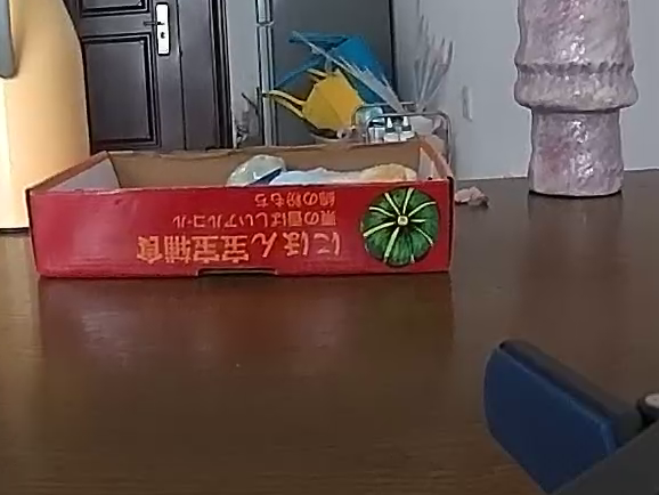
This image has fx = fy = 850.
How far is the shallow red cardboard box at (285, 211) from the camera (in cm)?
65.2
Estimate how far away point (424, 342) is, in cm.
48.1
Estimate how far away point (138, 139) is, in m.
5.314
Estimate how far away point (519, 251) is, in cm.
66.0
